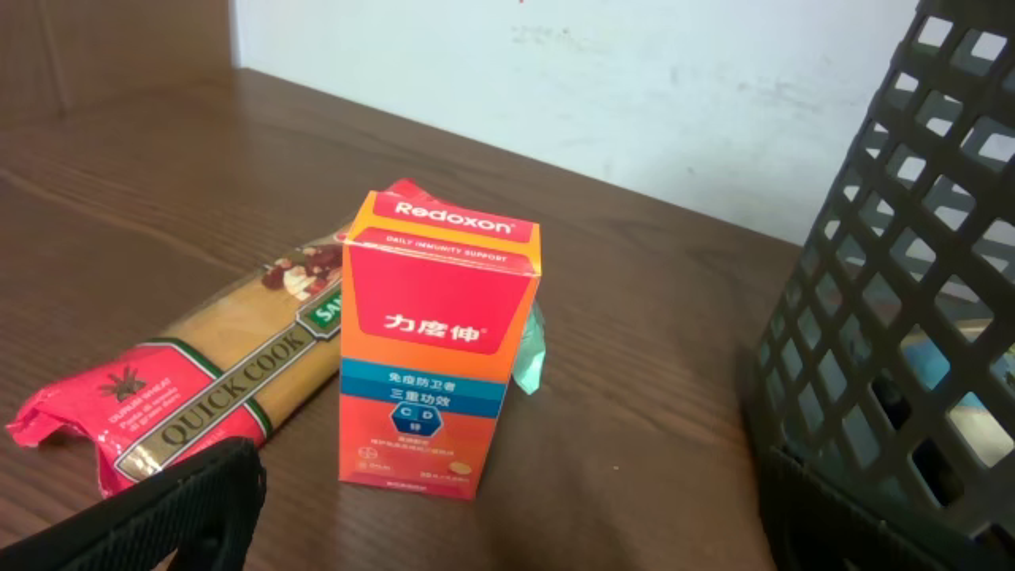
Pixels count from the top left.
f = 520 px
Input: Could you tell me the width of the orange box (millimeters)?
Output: A grasp on the orange box requires a jaw opening of about 66 millimeters.
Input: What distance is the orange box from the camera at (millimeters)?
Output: Measured from the camera, the orange box is 197 millimeters away.
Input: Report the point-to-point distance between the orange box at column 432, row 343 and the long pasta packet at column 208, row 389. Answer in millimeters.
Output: The Euclidean distance from the orange box to the long pasta packet measures 127 millimeters.
